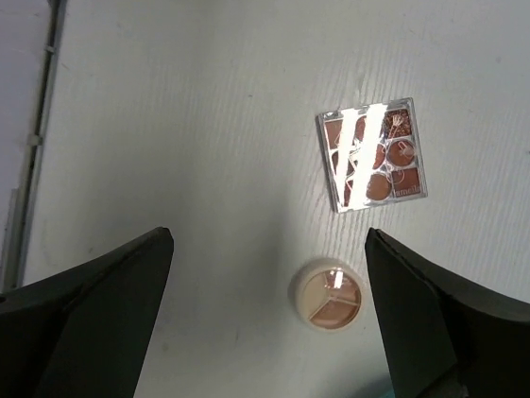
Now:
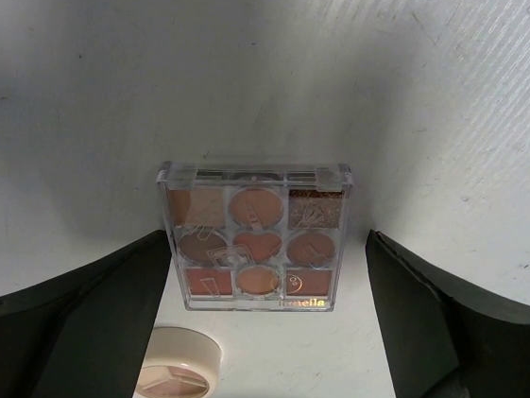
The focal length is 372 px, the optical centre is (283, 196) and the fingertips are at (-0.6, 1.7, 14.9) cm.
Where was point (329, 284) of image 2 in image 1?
[418, 177]
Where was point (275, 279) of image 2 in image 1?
[387, 182]
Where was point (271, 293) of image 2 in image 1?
[387, 197]
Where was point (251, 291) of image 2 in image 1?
[376, 198]
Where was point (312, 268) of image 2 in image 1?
[405, 167]
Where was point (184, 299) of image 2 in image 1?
[335, 209]
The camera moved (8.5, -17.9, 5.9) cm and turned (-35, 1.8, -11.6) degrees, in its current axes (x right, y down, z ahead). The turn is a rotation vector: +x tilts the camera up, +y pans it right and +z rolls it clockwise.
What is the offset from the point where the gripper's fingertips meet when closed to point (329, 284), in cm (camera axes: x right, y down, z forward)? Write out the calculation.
Match in image 1: (418, 177)
Lens distortion: small
With the camera's turn undone = (418, 177) rotated by (35, -1.8, 11.6) degrees = (462, -52)
Parallax in y = -52 - 284 = -336 px
Pixels from centre = -52 - 196 = -248 px
Depth = (focal length * move down - pixels from centre * move ahead) / parallax = (372 * (-17.9) - (-248) * 5.9) / (-336) = (-6658.8 - (-1463.2)) / (-336) = -5195.6 / (-336) = 15.5 cm
Right of the camera = (x - centre x) * depth / focal length = (329 - 283) * 15.5 / 372 = 1.9 cm
Down from the camera = (y - centre y) * depth / focal length = (284 - 196) * 15.5 / 372 = 3.7 cm
Offset = (right, down, depth) - fingertips = (1.9, 3.7, 15.5) - (-0.6, 1.7, 14.9) = (2.5, 2.0, 0.6) cm
If I closed now, would that point be between the fingertips? maybe
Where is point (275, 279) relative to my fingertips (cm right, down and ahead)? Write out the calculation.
Match in image 1: (387, 182)
Lens distortion: small
With the camera's turn undone = (387, 182) rotated by (35, -1.8, 11.6) degrees = (424, -54)
Parallax in y = -54 - 279 = -333 px
Pixels from centre = -54 - 196 = -250 px
Depth = (focal length * move down - pixels from centre * move ahead) / parallax = (372 * (-17.9) - (-250) * 5.9) / (-333) = (-6658.8 - (-1475)) / (-333) = -5183.8 / (-333) = 15.6 cm
Right of the camera = (x - centre x) * depth / focal length = (275 - 283) * 15.6 / 372 = -0.3 cm
Down from the camera = (y - centre y) * depth / focal length = (279 - 196) * 15.6 / 372 = 3.5 cm
Offset = (right, down, depth) - fingertips = (-0.3, 3.5, 15.6) - (-0.6, 1.7, 14.9) = (0.3, 1.8, 0.7) cm
If I closed now, would that point be between the fingertips? maybe
